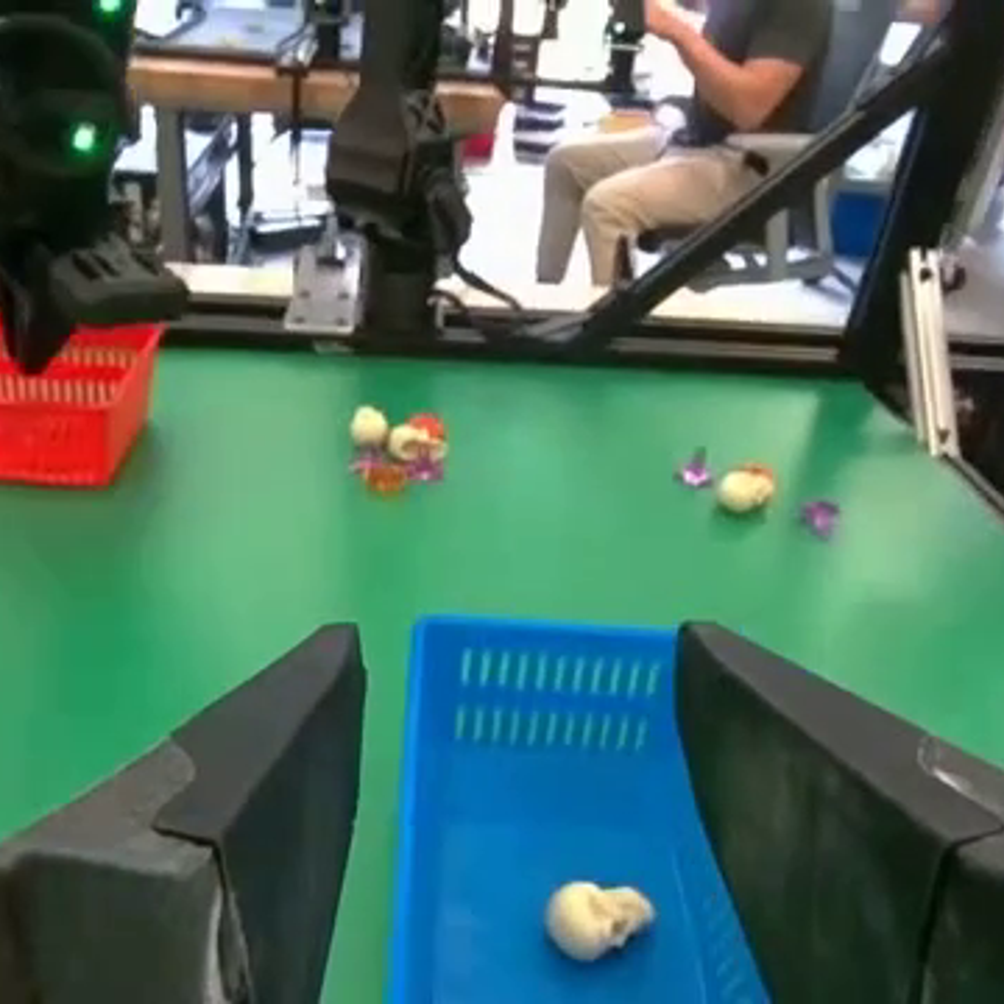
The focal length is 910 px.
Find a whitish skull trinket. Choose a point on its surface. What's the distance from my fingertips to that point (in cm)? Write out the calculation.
Where the fingertips would meet: at (518, 667), depth ≈ 11.0 cm
Whitish skull trinket: at (595, 916), depth ≈ 27.7 cm
Forward = object depth − fingertip depth = 27.7 − 11.0 = 16.7 cm
Right of the fingertips ≈ 4.0 cm
Down from the fingertips ≈ 10.6 cm
Distance = √(forward² + right² + down²) = √(16.7² + 4.0² + 10.6²) = 20.2 cm
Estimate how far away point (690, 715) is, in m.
0.10
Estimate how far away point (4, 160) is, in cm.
37.0
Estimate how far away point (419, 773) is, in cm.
28.3
